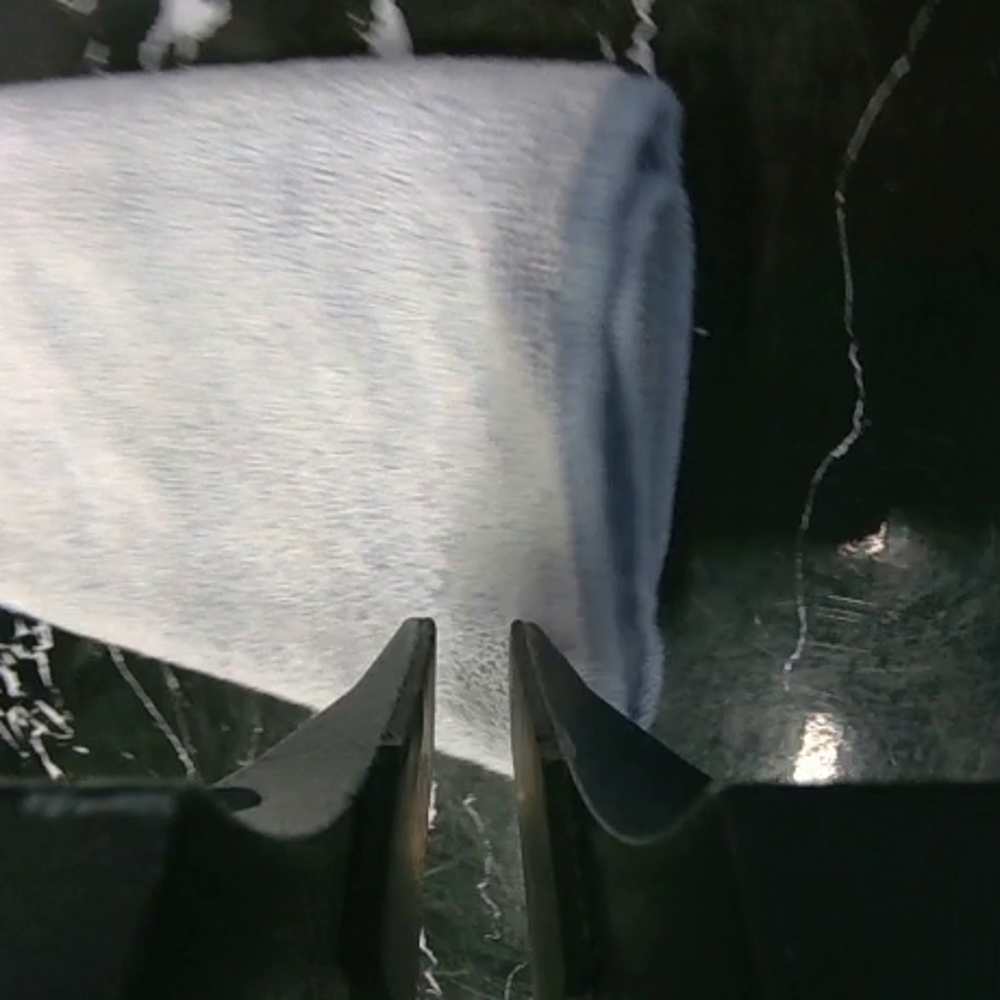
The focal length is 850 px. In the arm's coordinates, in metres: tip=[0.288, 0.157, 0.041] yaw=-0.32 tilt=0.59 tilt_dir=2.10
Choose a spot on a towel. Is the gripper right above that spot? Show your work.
Towel: pixel (227, 370)
Where the gripper would land: (488, 620)
Error right in the image ≈ -0.056 m
Error up in the image ≈ 0.038 m
Image right, in the arm's axes = (cos(yaw), sin(yaw)) = (cos(-0.32), sin(-0.32)) = (0.949, -0.315)
Image up, in the arm's axes = (-sin(yaw), cos(yaw)) = (0.315, 0.949)
Move = error right × image right + error up × image up = -0.056 × (0.949, -0.315) + 0.038 × (0.315, 0.949) = (-0.041, 0.054) m
New position = tip + move = (0.288, 0.157) + (-0.041, 0.054) = (0.247, 0.211) m
Length of the move = √((-0.041)² + 0.054²) = 0.068 m
Lined up (within 0.02 m)? 0.068 ≥ 0.02, so no
